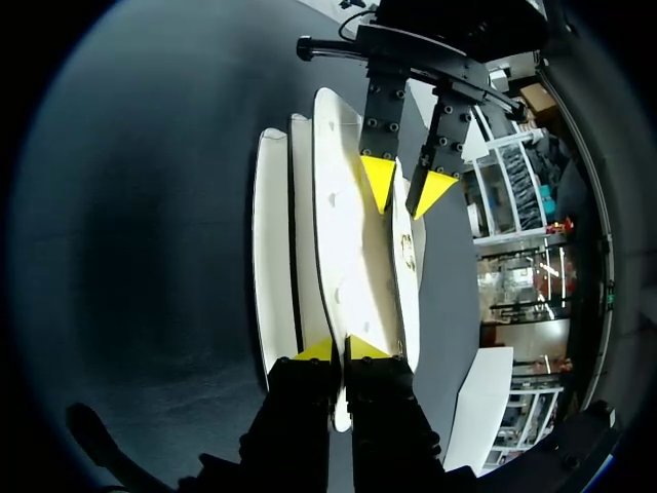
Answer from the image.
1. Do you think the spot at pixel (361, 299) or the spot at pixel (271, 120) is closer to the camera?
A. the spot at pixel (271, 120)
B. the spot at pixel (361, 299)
B. the spot at pixel (361, 299)
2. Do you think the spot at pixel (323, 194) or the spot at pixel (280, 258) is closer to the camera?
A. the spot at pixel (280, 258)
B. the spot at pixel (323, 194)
B. the spot at pixel (323, 194)
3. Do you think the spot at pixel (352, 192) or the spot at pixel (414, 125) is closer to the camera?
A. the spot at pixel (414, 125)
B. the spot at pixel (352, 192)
B. the spot at pixel (352, 192)
